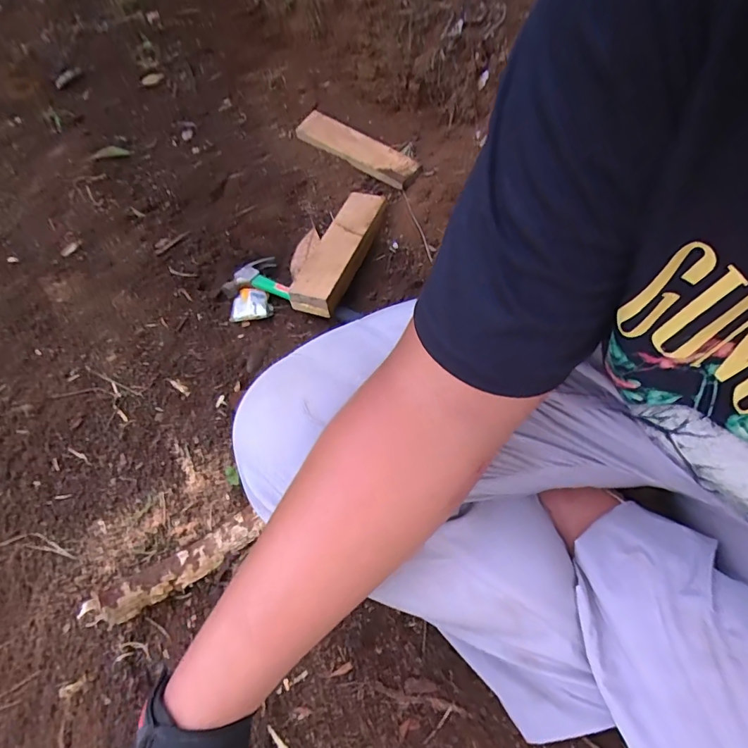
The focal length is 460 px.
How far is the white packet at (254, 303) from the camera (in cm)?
72.0
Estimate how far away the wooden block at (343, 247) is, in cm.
72.3
